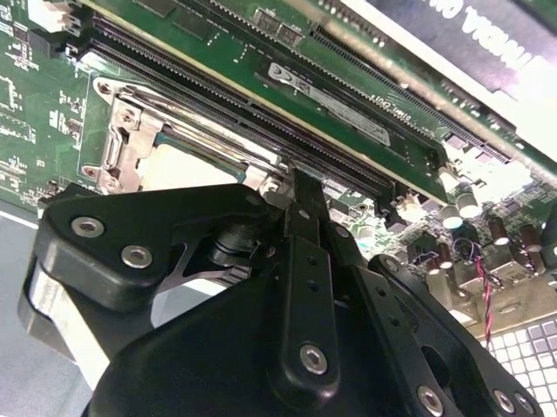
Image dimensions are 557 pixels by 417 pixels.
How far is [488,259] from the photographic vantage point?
0.572 feet

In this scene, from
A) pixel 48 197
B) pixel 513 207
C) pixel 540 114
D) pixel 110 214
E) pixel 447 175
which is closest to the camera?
pixel 540 114

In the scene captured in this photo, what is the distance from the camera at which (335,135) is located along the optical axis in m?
0.106

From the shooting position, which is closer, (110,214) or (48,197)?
(110,214)

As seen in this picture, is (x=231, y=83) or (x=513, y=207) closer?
(x=231, y=83)

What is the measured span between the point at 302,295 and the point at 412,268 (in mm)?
144

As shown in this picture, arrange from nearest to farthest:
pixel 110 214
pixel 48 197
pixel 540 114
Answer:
1. pixel 540 114
2. pixel 110 214
3. pixel 48 197

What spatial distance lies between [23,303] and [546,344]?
196 millimetres

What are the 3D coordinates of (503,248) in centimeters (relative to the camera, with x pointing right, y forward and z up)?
(11.1, 16.7, -2.1)

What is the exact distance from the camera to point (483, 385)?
0.078 metres

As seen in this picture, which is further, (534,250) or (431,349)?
(534,250)

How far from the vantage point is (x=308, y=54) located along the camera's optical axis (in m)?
0.120

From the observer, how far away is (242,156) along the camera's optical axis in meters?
0.155

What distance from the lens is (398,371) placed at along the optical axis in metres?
0.067

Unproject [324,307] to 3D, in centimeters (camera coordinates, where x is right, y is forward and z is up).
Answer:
(1.0, 7.6, -2.2)

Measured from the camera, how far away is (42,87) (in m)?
0.146

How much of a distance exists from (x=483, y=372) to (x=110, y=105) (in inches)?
6.32

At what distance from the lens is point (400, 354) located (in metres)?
0.071

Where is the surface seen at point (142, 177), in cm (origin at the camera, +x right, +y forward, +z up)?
(-6.6, 16.8, 1.4)

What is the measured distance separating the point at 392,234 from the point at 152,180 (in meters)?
0.127

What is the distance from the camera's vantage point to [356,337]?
0.268 feet

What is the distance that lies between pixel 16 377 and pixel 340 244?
178 millimetres
